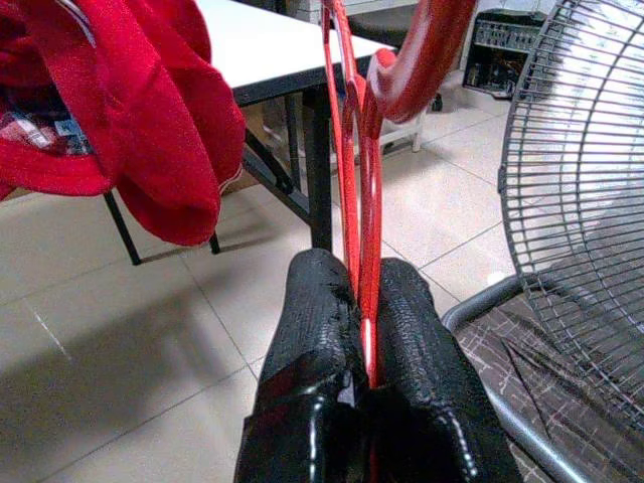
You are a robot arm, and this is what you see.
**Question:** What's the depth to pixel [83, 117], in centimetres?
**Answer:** Depth: 25.3 cm.

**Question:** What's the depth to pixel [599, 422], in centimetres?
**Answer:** Depth: 37.9 cm.

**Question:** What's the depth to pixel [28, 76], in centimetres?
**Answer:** Depth: 27.4 cm.

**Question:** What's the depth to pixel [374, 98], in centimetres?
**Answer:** Depth: 6.6 cm.

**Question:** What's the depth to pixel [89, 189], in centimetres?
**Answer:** Depth: 28.5 cm.

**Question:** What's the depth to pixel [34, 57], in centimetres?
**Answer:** Depth: 26.8 cm.

